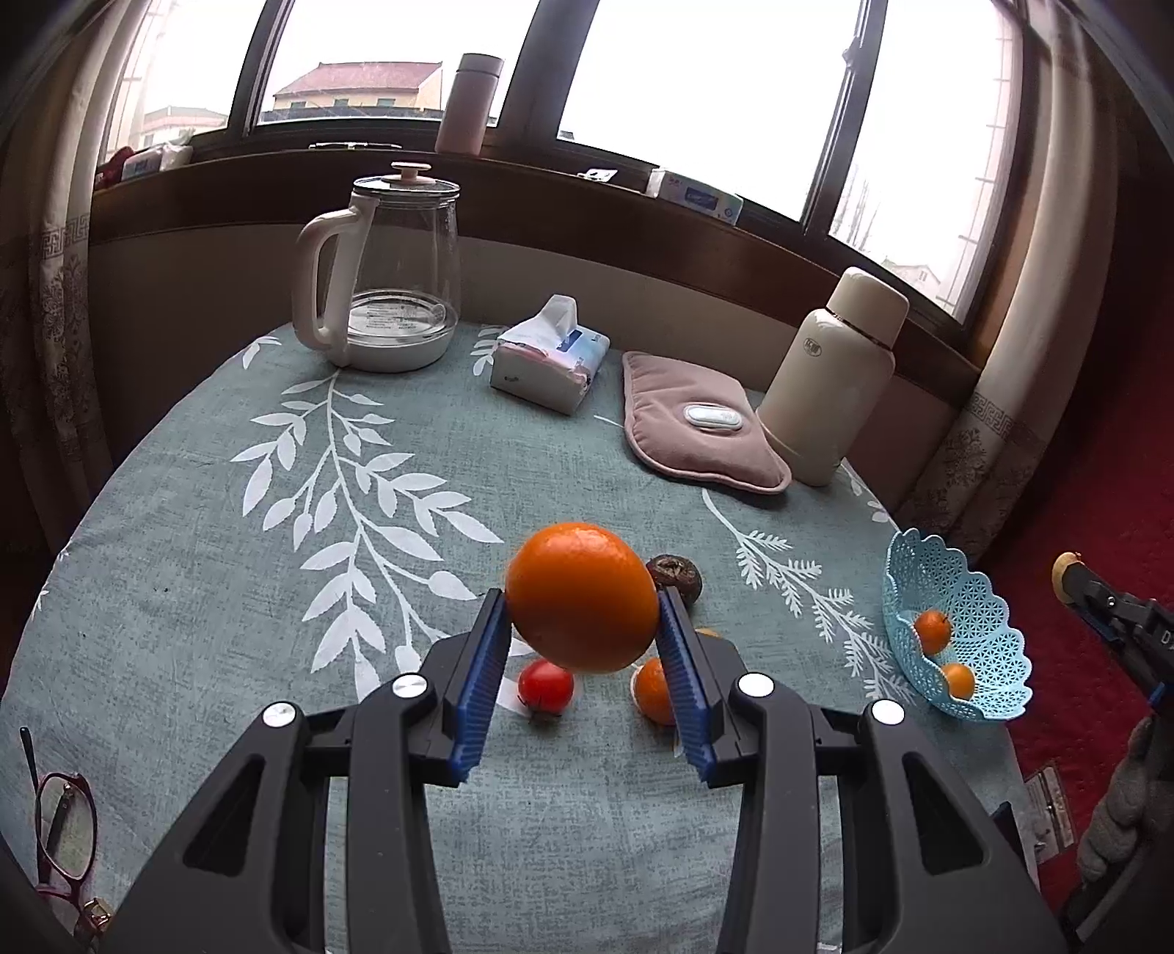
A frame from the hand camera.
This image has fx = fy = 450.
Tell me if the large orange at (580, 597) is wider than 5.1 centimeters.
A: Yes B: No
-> B
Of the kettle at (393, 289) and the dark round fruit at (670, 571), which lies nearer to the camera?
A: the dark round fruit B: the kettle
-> A
